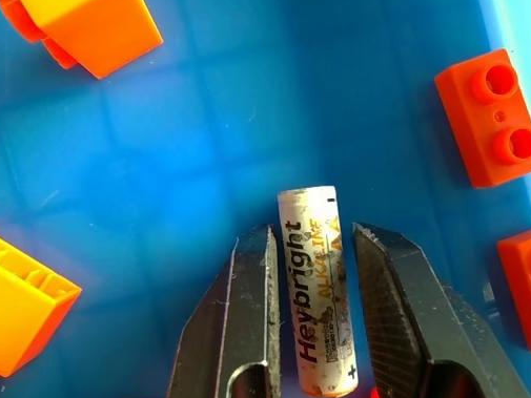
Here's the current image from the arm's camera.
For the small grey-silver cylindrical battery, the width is 13 millimeters.
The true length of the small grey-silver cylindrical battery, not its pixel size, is 47 millimeters.
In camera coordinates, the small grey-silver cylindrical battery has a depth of 92 millimeters.
